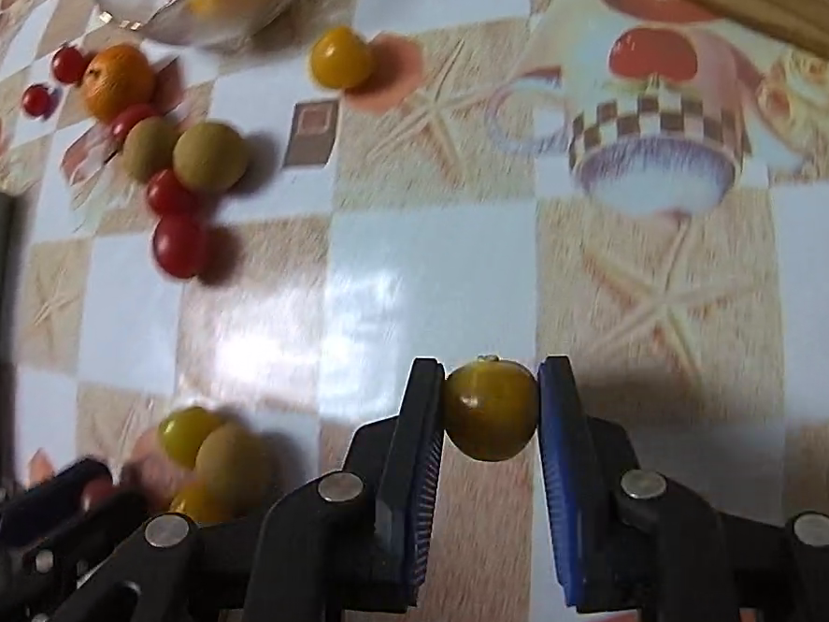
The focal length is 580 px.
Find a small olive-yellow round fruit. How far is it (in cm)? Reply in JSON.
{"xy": [488, 394], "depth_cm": 10.6}
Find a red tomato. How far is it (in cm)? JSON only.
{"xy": [181, 241], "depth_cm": 17.6}
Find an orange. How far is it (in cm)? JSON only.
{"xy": [119, 77], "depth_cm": 20.3}
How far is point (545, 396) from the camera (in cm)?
10.3
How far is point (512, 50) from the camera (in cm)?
17.7
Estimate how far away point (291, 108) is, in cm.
19.7
